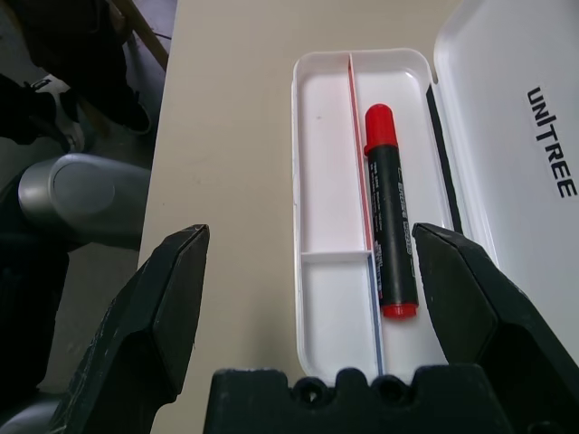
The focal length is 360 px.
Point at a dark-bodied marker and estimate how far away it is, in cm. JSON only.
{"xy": [391, 229], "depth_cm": 17.5}
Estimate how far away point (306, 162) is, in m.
0.213
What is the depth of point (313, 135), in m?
0.220
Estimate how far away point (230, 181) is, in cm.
21.8
